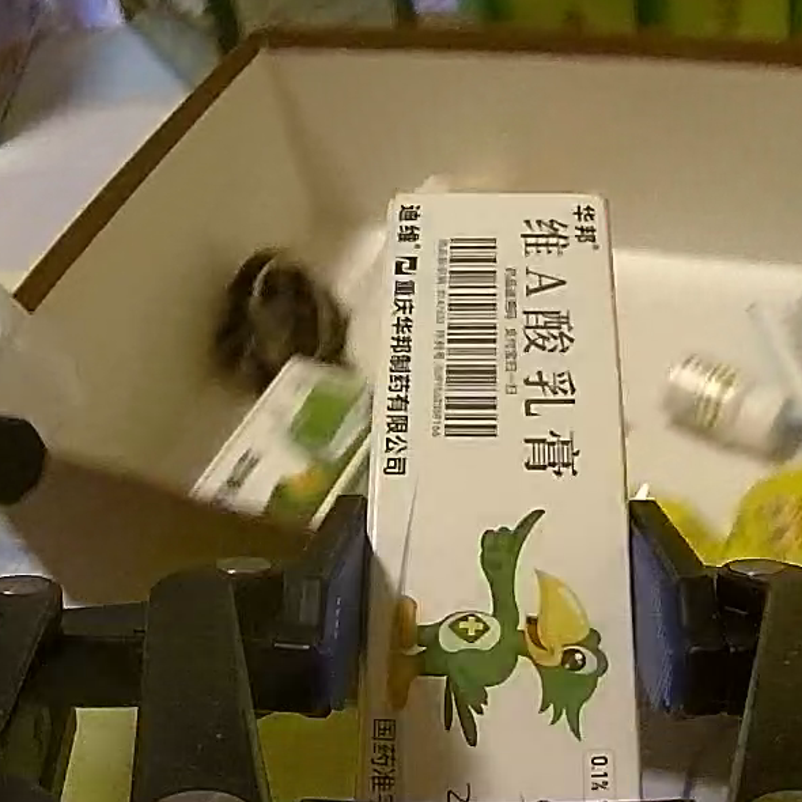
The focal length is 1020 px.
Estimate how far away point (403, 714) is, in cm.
11.7
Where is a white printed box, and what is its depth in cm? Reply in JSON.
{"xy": [502, 624], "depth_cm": 12.3}
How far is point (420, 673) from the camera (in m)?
0.12
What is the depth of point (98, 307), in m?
0.37
